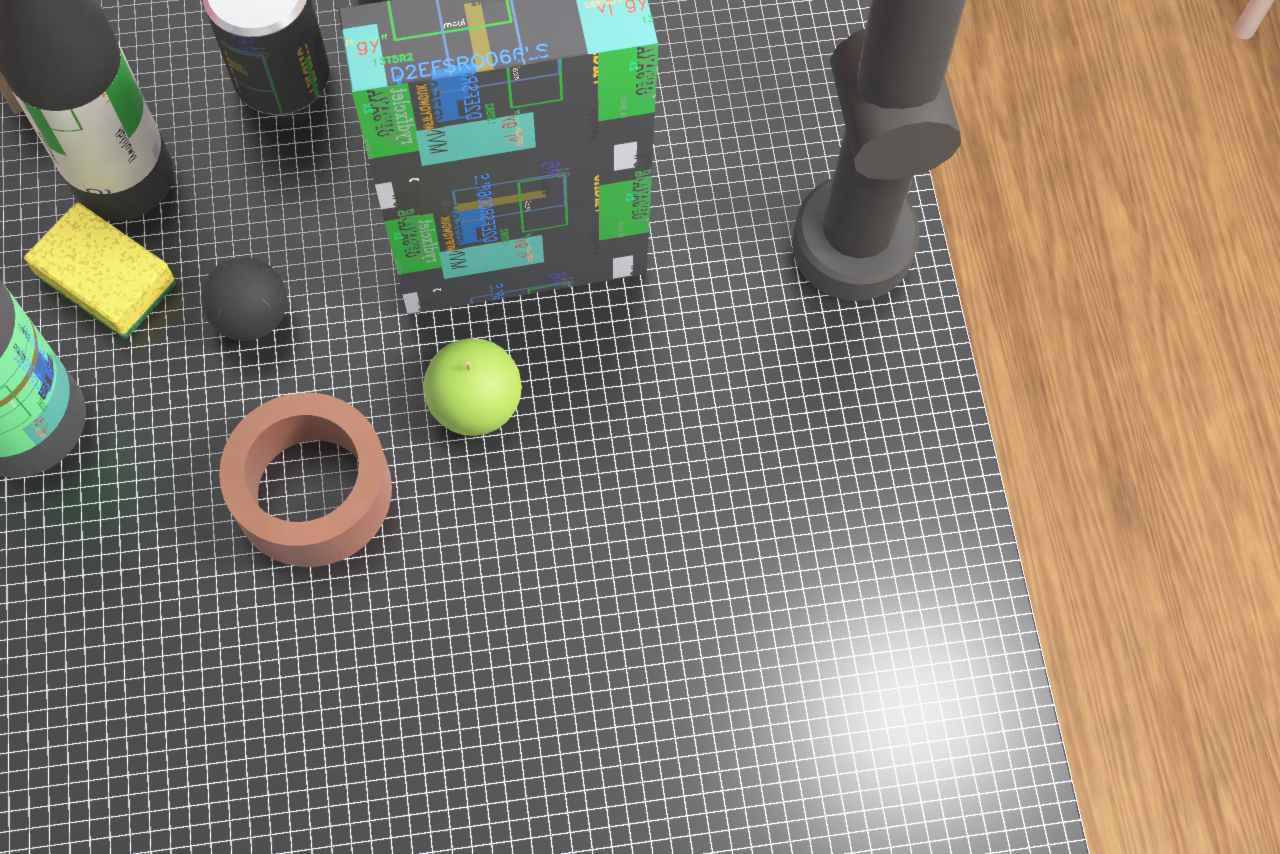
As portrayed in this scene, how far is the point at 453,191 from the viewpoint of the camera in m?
1.085

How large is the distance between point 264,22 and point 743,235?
0.373 meters

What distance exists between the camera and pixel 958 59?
234.9 cm

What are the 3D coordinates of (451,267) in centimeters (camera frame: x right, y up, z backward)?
(-13.0, 11.0, -118.0)

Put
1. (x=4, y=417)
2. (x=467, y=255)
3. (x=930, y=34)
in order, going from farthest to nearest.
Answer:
(x=467, y=255) → (x=4, y=417) → (x=930, y=34)

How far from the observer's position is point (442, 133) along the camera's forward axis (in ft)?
3.346

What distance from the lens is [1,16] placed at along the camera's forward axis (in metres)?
1.058

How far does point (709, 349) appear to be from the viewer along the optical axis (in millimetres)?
1230

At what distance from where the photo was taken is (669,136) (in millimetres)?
1293

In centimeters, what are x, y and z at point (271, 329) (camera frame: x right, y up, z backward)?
(-25.9, 6.8, -120.2)

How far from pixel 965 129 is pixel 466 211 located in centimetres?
134.3

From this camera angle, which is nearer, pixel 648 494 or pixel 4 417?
pixel 4 417

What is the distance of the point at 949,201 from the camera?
7.441 ft

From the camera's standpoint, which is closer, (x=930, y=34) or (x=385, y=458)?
(x=930, y=34)

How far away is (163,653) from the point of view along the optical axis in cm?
114.1

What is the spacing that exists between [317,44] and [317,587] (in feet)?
1.314

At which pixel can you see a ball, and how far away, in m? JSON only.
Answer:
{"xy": [244, 298], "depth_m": 1.176}

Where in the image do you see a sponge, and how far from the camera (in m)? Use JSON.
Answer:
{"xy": [100, 270], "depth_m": 1.209}

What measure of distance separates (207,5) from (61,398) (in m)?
0.294
